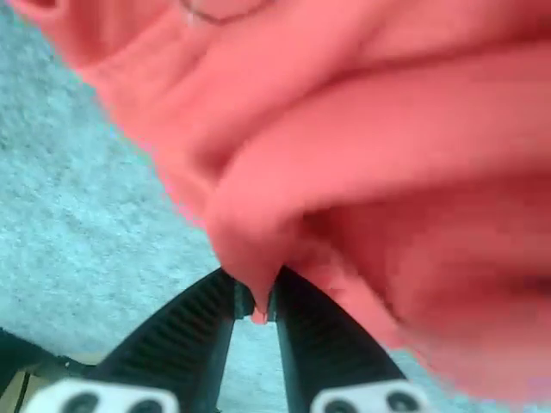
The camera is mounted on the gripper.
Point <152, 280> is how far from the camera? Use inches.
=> 6.7 inches.
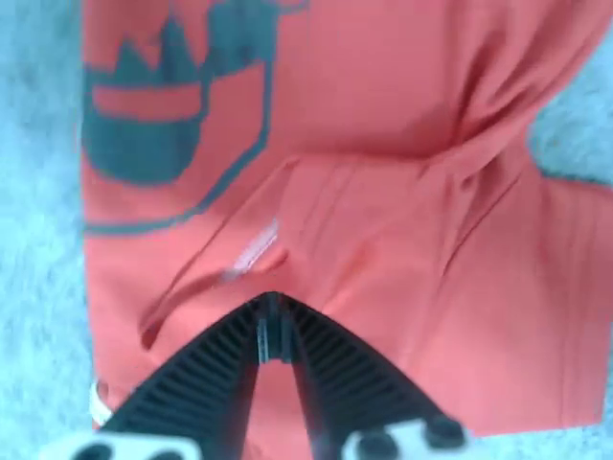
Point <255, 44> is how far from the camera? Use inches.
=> 5.2 inches.
